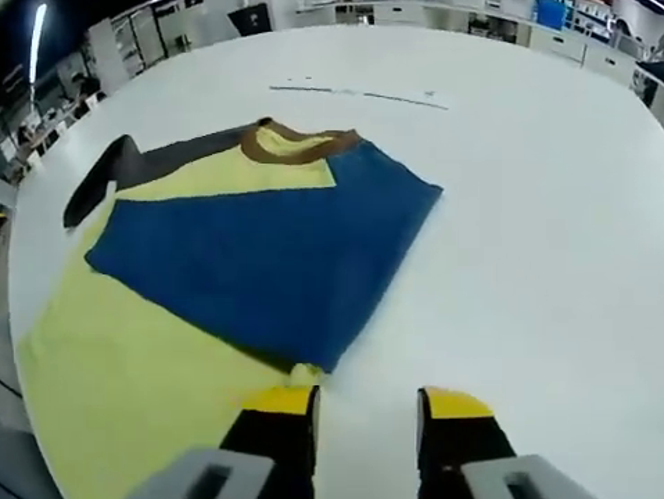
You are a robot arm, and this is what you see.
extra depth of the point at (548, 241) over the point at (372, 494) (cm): 6.8
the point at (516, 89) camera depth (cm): 33.8
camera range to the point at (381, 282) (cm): 16.5
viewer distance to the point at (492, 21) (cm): 279.1
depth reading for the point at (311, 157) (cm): 25.9
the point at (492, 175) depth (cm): 21.8
